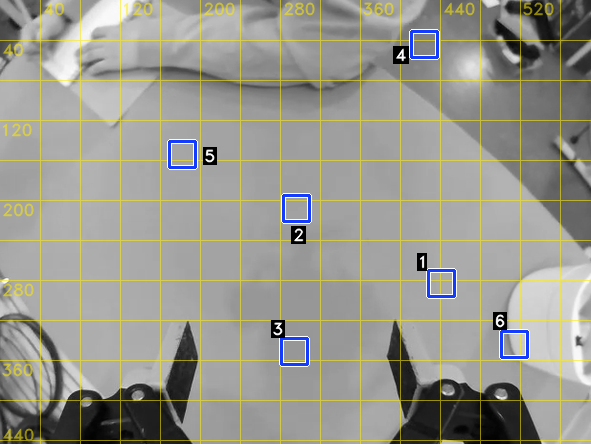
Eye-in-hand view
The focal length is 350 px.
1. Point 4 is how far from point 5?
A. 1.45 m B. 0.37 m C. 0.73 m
A
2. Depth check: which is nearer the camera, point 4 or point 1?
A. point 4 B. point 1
B
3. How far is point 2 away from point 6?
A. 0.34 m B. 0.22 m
A
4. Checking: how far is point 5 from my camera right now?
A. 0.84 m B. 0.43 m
B
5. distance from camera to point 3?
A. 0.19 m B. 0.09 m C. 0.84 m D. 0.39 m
D
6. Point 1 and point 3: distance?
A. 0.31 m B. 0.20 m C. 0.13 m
B
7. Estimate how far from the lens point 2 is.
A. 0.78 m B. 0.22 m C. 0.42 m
C
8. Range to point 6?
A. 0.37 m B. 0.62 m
A
